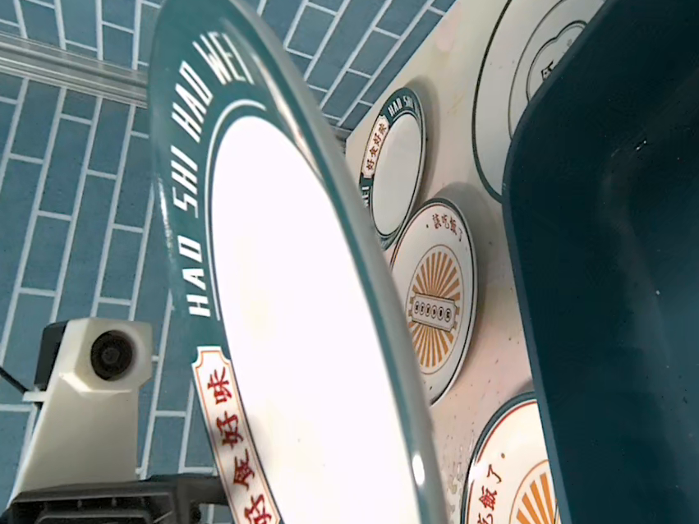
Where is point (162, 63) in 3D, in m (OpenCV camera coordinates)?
(-0.052, -0.053, 0.168)

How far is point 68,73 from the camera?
799mm

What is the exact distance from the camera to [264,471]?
0.664 feet

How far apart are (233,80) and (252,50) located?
1.01 inches

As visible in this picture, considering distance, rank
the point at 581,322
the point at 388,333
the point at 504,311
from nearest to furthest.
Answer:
the point at 388,333 < the point at 581,322 < the point at 504,311

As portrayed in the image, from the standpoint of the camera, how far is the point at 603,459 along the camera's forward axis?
0.791 ft

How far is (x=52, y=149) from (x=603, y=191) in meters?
0.718

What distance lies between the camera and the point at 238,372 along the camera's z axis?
0.679 ft

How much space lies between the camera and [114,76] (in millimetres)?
813

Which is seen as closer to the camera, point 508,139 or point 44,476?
point 44,476

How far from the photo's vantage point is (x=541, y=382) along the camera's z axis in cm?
25.4

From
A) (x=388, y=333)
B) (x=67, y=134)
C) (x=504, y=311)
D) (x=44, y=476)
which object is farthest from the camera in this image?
(x=67, y=134)

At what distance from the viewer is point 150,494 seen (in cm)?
21.7

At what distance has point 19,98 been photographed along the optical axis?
78.9 cm

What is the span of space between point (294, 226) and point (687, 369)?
216mm

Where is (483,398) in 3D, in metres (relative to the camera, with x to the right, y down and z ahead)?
(0.108, 0.101, 0.427)

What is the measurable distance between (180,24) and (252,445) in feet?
0.434

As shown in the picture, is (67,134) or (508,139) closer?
(508,139)

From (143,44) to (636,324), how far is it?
69.8 cm

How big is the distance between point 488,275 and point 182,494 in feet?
0.979

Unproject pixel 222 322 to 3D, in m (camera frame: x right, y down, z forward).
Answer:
(-0.043, 0.020, 0.208)

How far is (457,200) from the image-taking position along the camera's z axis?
20.06 inches
